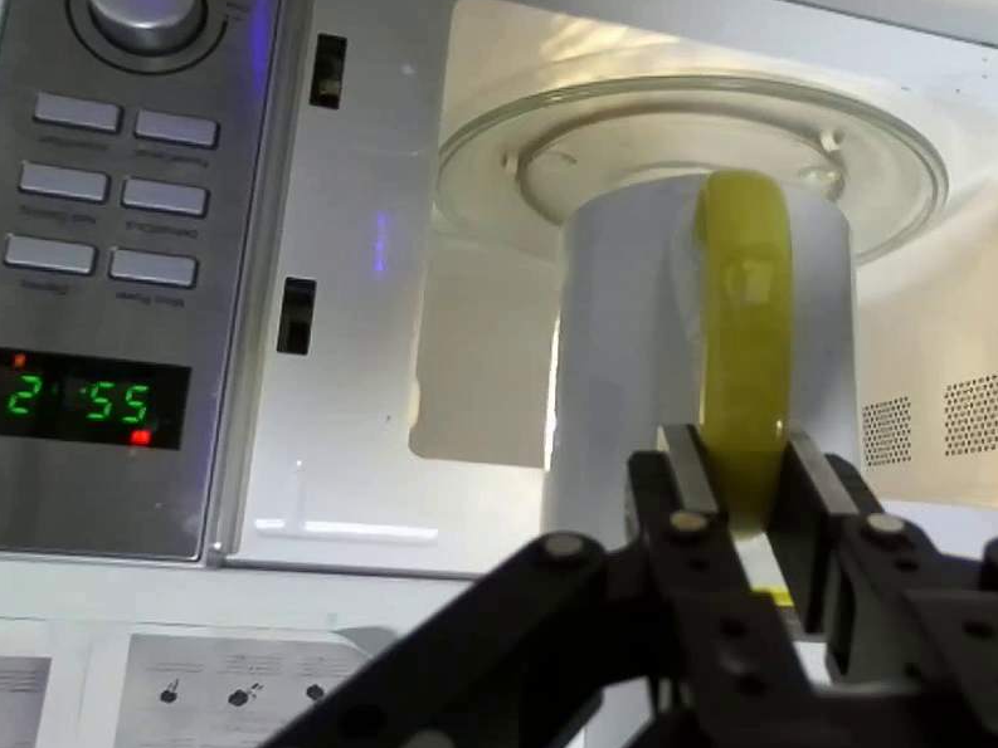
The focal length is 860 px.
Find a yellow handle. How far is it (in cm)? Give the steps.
Position in the image: (744, 225)
Opposite edges: (741, 172), (750, 528)
Span in pixels = √((750 - 741)² + (528 - 172)²) = 356 px
Actual span ≈ 7.0 cm
Distance = focal length · actual span / span in pixels = 860 · 7.0 / 356 = 16.9 cm
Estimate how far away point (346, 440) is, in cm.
28.1
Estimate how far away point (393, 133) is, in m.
0.30
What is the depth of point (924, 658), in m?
0.10
